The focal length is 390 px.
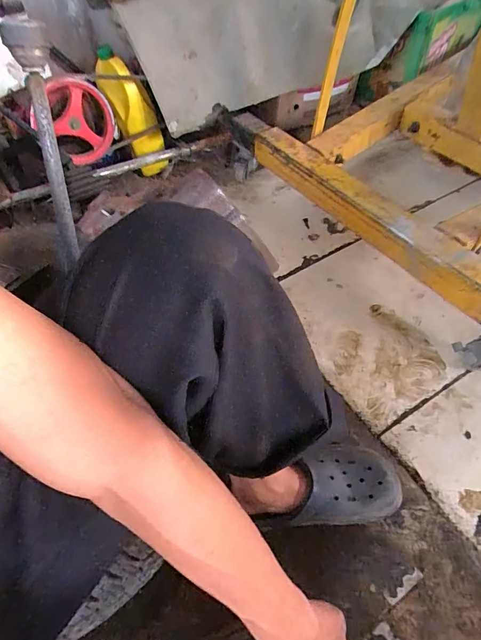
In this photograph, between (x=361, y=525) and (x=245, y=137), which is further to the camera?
(x=245, y=137)

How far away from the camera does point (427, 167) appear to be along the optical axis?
3.667 ft

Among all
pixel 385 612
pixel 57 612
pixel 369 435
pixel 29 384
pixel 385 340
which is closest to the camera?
pixel 29 384

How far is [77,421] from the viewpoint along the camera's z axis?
0.23 metres

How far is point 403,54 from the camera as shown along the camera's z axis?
4.258 ft

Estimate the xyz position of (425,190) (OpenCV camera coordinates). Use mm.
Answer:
(535, -376, 1119)

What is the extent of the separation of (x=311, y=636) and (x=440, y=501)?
396mm

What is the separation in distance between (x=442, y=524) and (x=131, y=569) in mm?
469

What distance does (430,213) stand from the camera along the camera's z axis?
106.9 centimetres

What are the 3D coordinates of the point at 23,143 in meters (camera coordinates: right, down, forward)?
(-0.503, -0.409, 0.894)

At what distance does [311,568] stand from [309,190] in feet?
2.49

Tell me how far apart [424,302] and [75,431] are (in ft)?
2.77

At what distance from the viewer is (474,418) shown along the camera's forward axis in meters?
0.71

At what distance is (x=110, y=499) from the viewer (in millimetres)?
248

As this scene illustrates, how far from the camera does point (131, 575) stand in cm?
46.8

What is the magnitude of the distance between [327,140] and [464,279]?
1.639ft

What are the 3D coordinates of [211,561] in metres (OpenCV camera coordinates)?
(-0.020, 0.171, 0.273)

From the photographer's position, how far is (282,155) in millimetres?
955

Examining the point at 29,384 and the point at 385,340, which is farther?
the point at 385,340

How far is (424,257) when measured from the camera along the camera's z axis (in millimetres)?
748

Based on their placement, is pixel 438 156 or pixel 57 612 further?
pixel 438 156

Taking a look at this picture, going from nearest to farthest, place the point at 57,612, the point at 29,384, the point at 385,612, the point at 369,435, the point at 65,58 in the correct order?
the point at 29,384 → the point at 57,612 → the point at 385,612 → the point at 369,435 → the point at 65,58

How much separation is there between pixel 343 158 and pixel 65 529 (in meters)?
0.98
